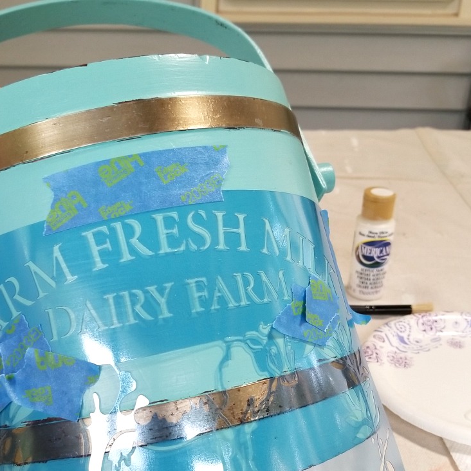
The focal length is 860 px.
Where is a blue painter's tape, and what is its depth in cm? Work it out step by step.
Pixel: (136, 185)
Edges: (52, 203), (228, 165)
Apparent size = sqrt((228 - 52)^2 + (203 - 165)^2) = 180 px
Actual size ≈ 9.9 cm
Distance from the camera = focal length * actual size / apparent size = 860 * 9.9 / 180 = 47.3 cm
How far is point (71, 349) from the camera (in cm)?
46.2
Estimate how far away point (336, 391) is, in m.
0.488
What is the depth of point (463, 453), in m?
0.620
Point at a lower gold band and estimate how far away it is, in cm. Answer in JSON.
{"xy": [160, 418], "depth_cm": 45.6}
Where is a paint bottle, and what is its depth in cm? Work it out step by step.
Pixel: (372, 244)
Edges: (363, 298), (381, 187)
Apparent size = sqrt((381 - 363)^2 + (298 - 187)^2) = 112 px
Actual size ≈ 10.2 cm
Distance from the camera = focal length * actual size / apparent size = 860 * 10.2 / 112 = 78.3 cm
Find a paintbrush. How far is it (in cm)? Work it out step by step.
Pixel: (392, 309)
Edges: (351, 309), (433, 308)
Apparent size = sqrt((433 - 351)^2 + (309 - 308)^2) = 82 px
Actual size ≈ 7.4 cm
Distance from the camera = focal length * actual size / apparent size = 860 * 7.4 / 82 = 77.6 cm
